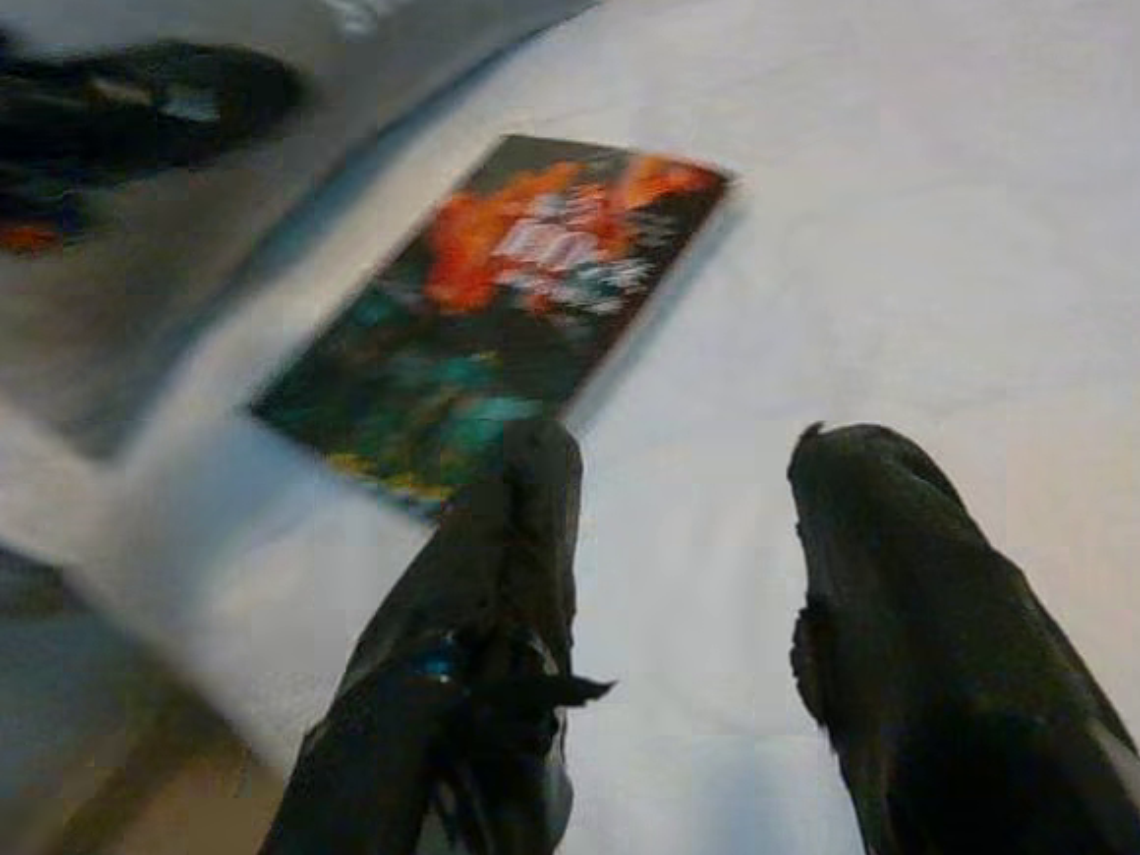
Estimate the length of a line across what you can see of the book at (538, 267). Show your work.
True span ≈ 19.8 cm
Edge pixels: (346, 473), (646, 153)
Span in pixels = √((646 − 346)² + (473 − 153)²) = 439 px
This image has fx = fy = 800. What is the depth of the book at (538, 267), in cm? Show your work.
Distance from the camera = focal length × true span / span in pixels = 800 × 19.8 / 439 = 36.1 cm
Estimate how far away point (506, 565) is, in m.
0.073
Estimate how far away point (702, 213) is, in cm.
34.9
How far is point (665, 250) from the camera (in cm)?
34.1
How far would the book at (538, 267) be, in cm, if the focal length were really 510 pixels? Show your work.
Distance from the camera = focal length × true span / span in pixels = 510 × 19.8 / 439 = 23.0 cm
